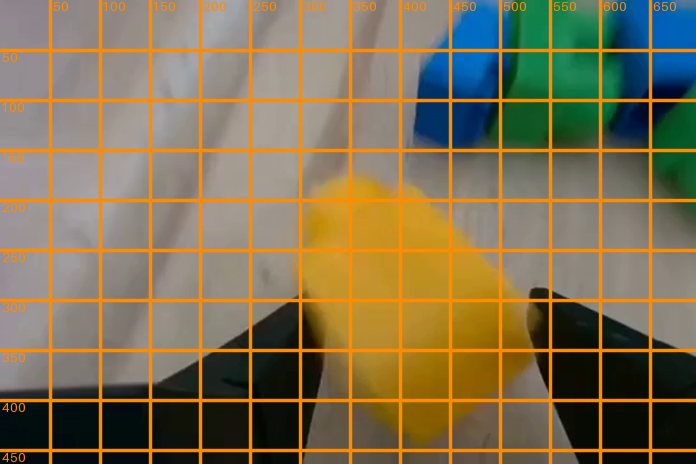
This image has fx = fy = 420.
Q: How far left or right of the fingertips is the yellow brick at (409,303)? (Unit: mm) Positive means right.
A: -7
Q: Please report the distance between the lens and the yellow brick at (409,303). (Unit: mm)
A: 88
